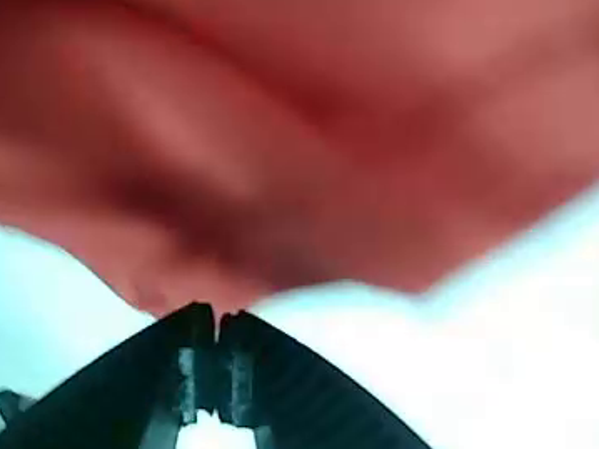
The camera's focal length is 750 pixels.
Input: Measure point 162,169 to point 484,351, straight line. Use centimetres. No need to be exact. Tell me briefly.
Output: Between point 162,169 and point 484,351, the distance is 9 cm.
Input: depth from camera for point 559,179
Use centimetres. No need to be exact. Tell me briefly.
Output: From the viewpoint of this photo, point 559,179 is 14 cm away.
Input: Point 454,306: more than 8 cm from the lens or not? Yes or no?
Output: yes
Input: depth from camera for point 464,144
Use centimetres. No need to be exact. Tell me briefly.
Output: The depth of point 464,144 is 14 cm.
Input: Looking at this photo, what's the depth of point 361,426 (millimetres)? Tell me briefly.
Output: Point 361,426 lies at roughly 104 mm from the camera.
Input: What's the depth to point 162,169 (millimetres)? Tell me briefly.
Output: The z-distance from the camera to point 162,169 is 152 mm.
